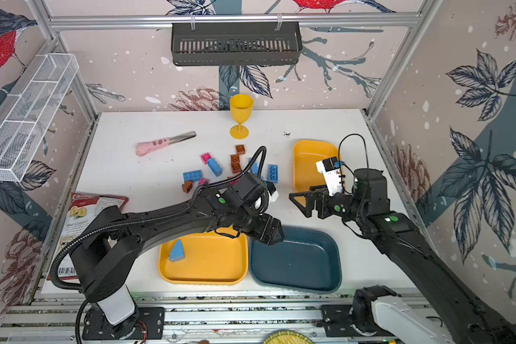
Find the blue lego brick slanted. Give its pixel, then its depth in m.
(177, 253), 0.844 m
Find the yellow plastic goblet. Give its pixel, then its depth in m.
(240, 132), 1.181 m
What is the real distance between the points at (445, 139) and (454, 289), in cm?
53.1
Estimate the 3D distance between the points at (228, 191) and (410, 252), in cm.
36.1
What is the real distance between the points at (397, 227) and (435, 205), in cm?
47.5
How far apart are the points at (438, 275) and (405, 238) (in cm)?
7.8
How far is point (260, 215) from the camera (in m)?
0.730
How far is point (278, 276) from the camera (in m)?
0.815
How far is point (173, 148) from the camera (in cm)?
113.9
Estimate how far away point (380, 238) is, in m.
0.580
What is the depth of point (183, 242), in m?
0.877
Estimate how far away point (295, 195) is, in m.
0.763
